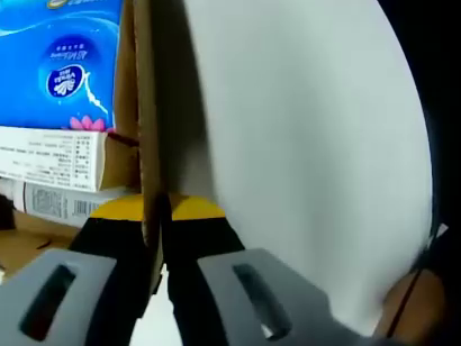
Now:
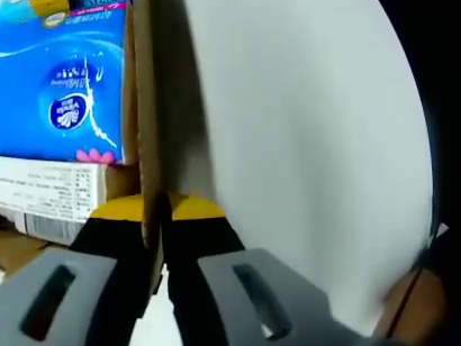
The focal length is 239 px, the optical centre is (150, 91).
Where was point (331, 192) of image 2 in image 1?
[331, 192]
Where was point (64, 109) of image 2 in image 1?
moved
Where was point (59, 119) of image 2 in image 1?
moved
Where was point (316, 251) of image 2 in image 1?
[317, 251]
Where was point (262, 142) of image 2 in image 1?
[262, 141]
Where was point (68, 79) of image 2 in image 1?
moved
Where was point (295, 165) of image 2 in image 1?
[295, 165]
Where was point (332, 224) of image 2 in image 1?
[332, 223]
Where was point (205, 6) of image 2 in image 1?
[204, 6]
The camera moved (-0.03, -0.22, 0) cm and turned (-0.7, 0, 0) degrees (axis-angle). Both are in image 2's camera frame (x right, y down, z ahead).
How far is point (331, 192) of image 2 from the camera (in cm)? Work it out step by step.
Same point in image 1: (331, 192)
Lens distortion: too large to triangulate
Depth by eye ≈ 12.5 cm
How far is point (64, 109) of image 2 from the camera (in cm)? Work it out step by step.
Same point in image 1: it moved, so can't triangulate
Depth by eye ≈ 11.6 cm
